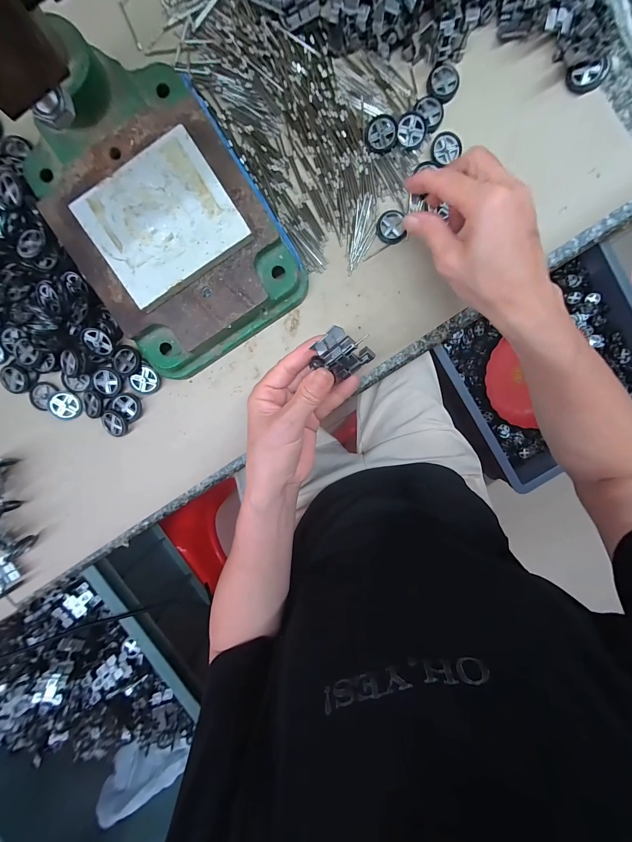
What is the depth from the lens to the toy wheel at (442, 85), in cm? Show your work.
Opposite edges: (443, 63), (443, 104)
Actual size across the line of sight ≈ 3.6 cm
Size in the image = 104 - 63 = 41 px
Focal length ≈ 310 px
Depth = focal length × actual size / size in the image = 310 × 3.6 / 41 = 27.2 cm
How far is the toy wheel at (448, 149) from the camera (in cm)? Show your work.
Opposite edges: (444, 131), (444, 166)
Actual size across the line of sight ≈ 3.2 cm
Size in the image = 166 - 131 = 35 px
Depth = focal length × actual size / size in the image = 310 × 3.2 / 35 = 28.3 cm
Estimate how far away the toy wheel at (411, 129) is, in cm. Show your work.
Opposite edges: (411, 111), (411, 151)
Actual size across the line of sight ≈ 3.5 cm
Size in the image = 151 - 111 = 40 px
Depth = focal length × actual size / size in the image = 310 × 3.5 / 40 = 27.1 cm
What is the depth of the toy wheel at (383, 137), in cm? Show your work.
Opposite edges: (381, 114), (381, 154)
Actual size across the line of sight ≈ 3.6 cm
Size in the image = 154 - 114 = 40 px
Depth = focal length × actual size / size in the image = 310 × 3.6 / 40 = 27.9 cm
